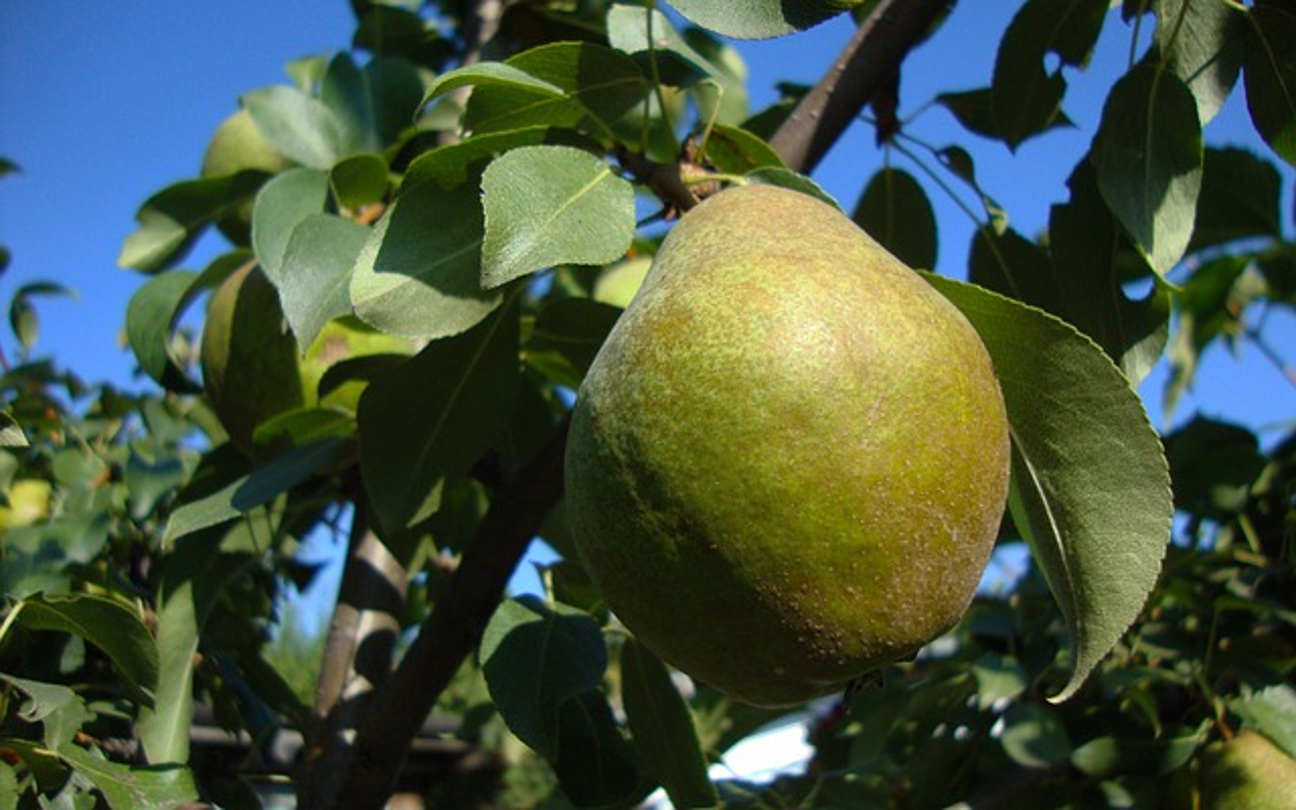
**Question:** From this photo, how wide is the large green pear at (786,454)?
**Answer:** 3.0 in

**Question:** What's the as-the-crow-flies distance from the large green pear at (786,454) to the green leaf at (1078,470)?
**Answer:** 2.7 in

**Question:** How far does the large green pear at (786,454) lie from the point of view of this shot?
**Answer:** 12.7 in

